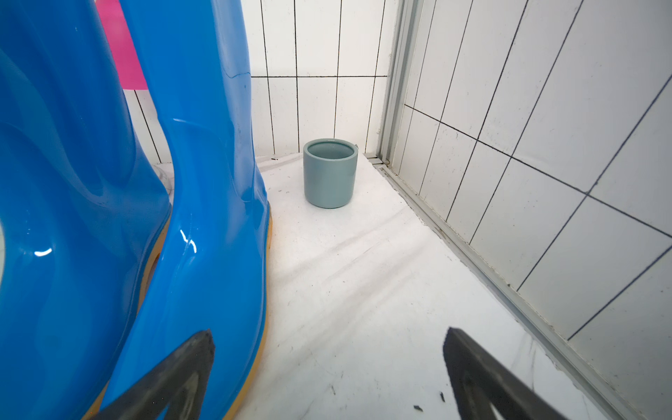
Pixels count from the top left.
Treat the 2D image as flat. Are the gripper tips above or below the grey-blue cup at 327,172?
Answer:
below
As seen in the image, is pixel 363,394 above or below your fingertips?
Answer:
below
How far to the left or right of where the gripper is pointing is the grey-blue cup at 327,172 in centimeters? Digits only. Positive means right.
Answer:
-0.8
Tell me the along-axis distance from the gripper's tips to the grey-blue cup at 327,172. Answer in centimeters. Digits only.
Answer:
23.4
